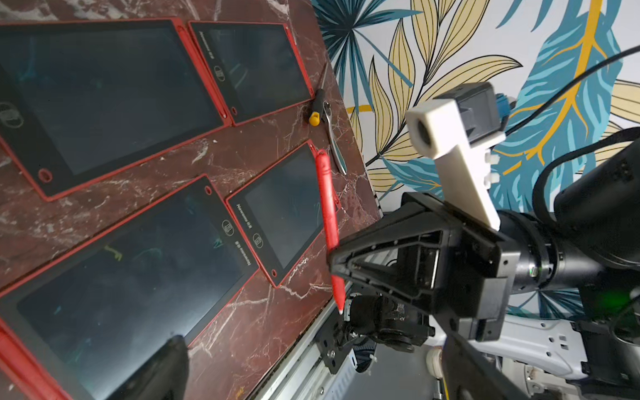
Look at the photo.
Query: Is the spot at (209, 18) more than 10 inches from where the picture was taken?
Result: Yes.
Query: Is the spot at (499, 5) more than 10 inches from where the picture was taken?
Result: Yes.
Query: Is the spot at (476, 261) more than 20 inches from where the picture was taken?
Result: No.
